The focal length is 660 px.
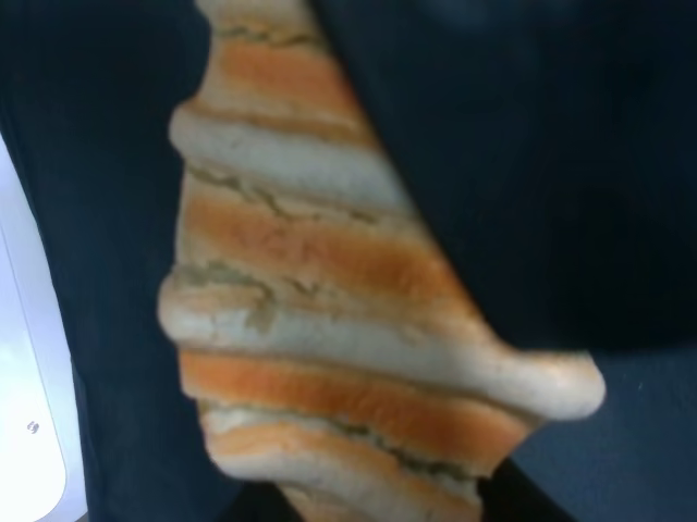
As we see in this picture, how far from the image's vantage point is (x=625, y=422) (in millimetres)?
374

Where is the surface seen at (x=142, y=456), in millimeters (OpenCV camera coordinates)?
(-112, 105, 360)

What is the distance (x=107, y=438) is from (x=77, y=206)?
0.125m

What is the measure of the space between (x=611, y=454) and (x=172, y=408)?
244 mm

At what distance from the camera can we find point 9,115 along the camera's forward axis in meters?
0.334

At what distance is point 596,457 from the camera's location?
37.6 cm

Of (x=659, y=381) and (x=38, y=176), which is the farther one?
(x=659, y=381)

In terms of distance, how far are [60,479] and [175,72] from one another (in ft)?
1.203

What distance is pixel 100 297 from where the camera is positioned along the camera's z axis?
1.139ft

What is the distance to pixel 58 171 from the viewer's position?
33.8 cm

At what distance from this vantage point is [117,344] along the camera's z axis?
13.81 inches

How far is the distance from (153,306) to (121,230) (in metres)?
0.043

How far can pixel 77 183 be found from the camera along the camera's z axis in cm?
33.9

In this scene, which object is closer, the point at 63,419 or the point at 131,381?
the point at 131,381

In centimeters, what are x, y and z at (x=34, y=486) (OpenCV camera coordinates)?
(-25.0, 17.8, 53.0)

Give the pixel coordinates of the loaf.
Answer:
(328,326)

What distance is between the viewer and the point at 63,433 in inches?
20.77

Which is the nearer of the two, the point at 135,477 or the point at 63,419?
the point at 135,477
